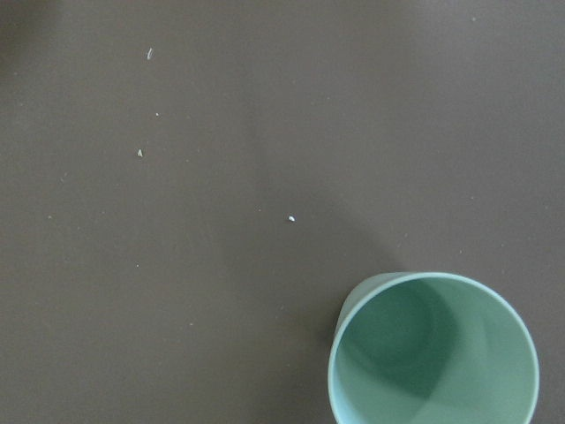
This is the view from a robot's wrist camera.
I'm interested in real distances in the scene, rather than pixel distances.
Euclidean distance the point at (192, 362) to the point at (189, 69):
7 inches
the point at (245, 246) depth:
10 inches
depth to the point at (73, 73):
10 inches
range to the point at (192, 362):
10 inches
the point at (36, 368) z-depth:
10 inches
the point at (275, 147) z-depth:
10 inches
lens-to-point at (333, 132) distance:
9 inches
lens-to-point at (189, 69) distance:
10 inches
